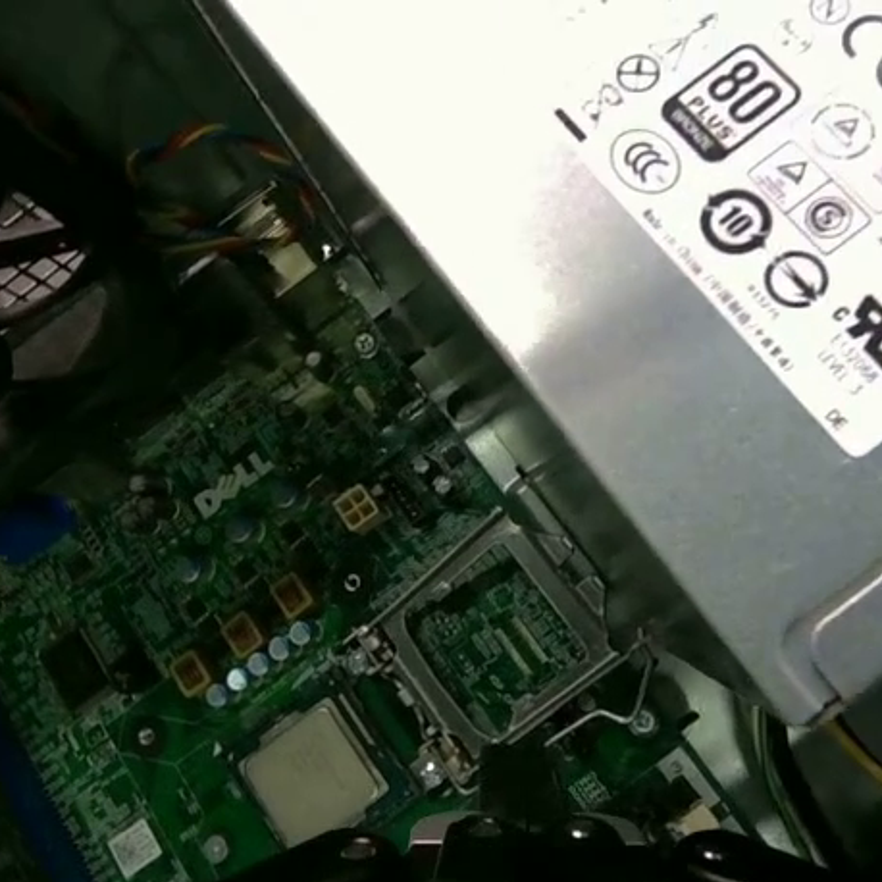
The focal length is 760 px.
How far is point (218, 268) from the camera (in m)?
0.200
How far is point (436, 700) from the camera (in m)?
0.207
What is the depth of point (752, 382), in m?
0.072
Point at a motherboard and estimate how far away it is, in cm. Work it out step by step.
Location: (276, 644)
Opposite edges: (83, 861), (559, 533)
Span in pixels = √((559 - 83)² + (861 - 533)²) = 578 px
Real span ≈ 16.4 cm
Depth = focal length · real span / span in pixels = 760 · 16.4 / 578 = 21.6 cm
